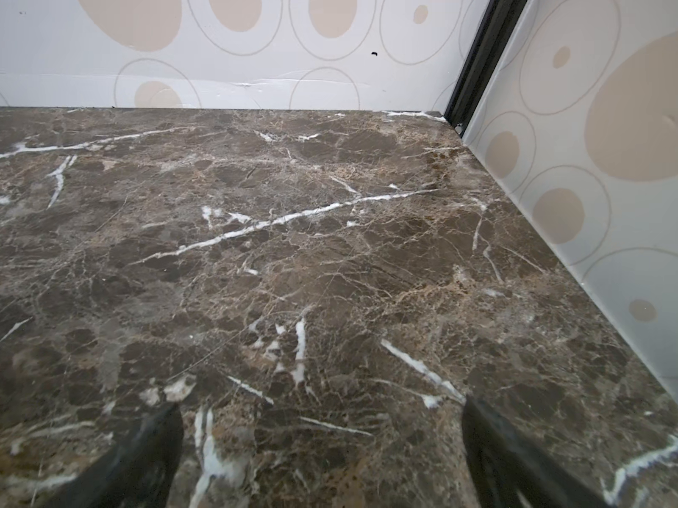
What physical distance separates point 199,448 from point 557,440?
197 millimetres

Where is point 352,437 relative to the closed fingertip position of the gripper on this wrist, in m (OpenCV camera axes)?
(0.012, 0.042, 0.059)

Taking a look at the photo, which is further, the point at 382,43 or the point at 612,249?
the point at 382,43

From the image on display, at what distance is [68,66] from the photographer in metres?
0.32

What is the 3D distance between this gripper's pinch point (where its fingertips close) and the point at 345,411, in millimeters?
74

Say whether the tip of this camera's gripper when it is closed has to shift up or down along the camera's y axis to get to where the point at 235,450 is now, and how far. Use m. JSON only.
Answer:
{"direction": "down", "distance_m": 0.043}

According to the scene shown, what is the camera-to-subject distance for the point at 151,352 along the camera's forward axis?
16.4cm

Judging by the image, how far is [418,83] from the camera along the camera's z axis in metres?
0.42

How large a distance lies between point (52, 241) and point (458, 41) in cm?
49.4

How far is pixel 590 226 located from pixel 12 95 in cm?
66.6

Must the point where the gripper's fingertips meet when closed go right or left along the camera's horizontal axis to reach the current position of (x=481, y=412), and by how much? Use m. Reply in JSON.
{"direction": "right", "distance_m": 0.048}

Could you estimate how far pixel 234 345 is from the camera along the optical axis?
6.85 inches

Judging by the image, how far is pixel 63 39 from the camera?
11.88 inches

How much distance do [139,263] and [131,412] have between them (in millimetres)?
97

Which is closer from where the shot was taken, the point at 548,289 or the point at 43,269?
the point at 43,269

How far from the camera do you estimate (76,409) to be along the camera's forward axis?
0.463ft

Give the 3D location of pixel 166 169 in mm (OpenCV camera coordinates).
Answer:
(-168, -77, 265)

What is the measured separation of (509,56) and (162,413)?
496 mm

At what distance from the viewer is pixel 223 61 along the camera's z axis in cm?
35.2

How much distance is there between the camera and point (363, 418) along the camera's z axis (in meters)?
0.16

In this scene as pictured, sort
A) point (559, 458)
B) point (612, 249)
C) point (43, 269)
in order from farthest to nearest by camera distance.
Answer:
point (612, 249)
point (43, 269)
point (559, 458)

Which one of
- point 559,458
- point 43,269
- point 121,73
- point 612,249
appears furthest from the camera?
point 121,73

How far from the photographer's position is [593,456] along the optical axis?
0.548ft

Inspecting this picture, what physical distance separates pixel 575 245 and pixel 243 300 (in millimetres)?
338

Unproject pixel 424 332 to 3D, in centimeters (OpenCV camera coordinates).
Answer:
(5.8, 5.0, 19.9)

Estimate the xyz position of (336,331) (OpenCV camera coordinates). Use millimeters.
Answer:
(-2, 48, 190)

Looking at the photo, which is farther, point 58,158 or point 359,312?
point 58,158
